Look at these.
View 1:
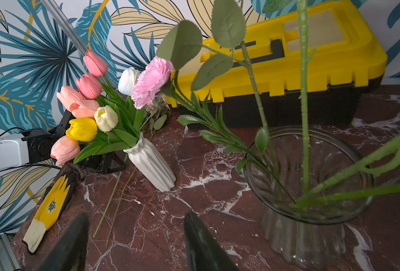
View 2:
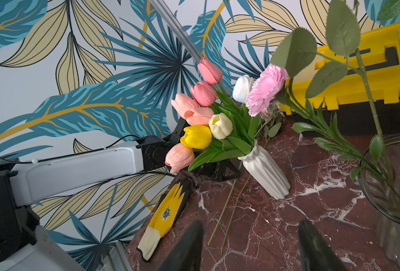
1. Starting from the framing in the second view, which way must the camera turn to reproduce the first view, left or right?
right
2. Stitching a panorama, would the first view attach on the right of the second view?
yes
